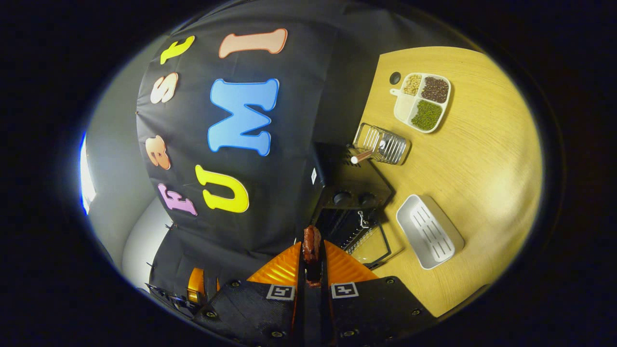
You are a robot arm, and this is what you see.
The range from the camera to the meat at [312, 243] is 108 millimetres.
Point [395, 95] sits 320 millimetres from the camera.
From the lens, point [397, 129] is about 336 millimetres away.
